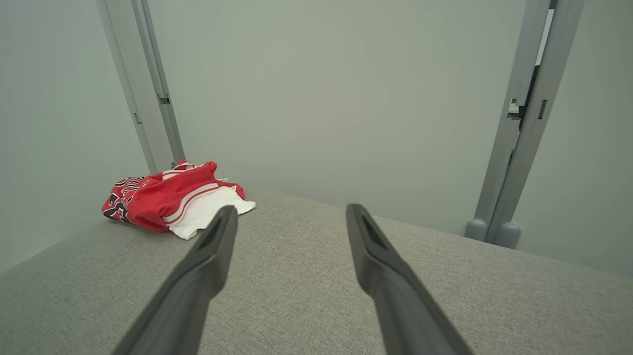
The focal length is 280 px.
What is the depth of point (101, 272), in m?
0.330
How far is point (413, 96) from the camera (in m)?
0.533
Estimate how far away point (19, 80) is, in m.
0.571
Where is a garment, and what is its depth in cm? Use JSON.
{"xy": [148, 202], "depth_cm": 36.4}
